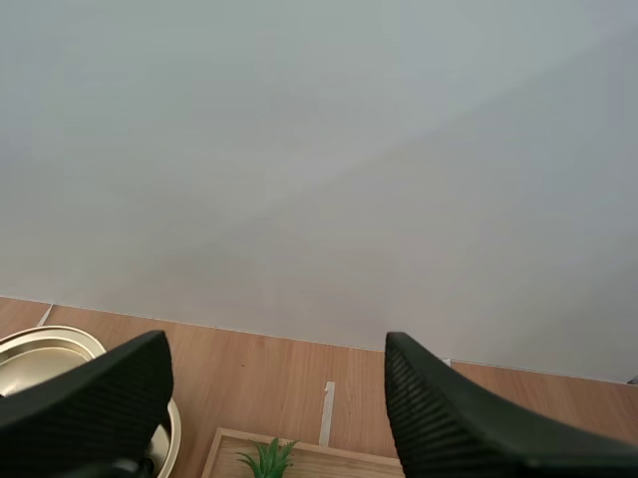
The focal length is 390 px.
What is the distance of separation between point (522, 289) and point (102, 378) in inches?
17.99

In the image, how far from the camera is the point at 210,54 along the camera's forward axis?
30.3cm

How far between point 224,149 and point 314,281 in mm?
198

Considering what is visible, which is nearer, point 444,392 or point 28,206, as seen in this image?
point 444,392

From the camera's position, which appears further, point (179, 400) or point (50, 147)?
point (179, 400)

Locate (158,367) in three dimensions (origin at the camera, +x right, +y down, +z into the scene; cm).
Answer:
(-4.5, 3.4, 10.6)

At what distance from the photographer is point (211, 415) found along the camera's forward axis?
501mm

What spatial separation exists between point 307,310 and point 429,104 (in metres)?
0.317

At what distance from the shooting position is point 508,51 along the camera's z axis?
0.274 m

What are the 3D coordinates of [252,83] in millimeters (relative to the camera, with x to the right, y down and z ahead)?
(-57, -131, 316)

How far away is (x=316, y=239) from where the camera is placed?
0.431 m

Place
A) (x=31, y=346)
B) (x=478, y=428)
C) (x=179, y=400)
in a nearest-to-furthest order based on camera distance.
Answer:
1. (x=478, y=428)
2. (x=31, y=346)
3. (x=179, y=400)

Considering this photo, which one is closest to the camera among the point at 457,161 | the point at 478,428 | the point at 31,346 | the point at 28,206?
the point at 478,428

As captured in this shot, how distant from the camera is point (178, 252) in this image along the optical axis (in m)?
0.481

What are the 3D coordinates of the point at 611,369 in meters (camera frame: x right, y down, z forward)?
(0.402, 0.176, 0.530)

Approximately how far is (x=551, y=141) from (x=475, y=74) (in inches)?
3.58

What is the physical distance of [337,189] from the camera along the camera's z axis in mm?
379

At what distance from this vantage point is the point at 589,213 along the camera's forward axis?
0.359 m

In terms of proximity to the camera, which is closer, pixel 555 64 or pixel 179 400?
pixel 555 64

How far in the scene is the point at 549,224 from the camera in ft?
1.226

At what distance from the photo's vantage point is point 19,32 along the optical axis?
0.311 m

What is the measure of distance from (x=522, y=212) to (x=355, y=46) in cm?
22.1

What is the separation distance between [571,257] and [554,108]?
177mm
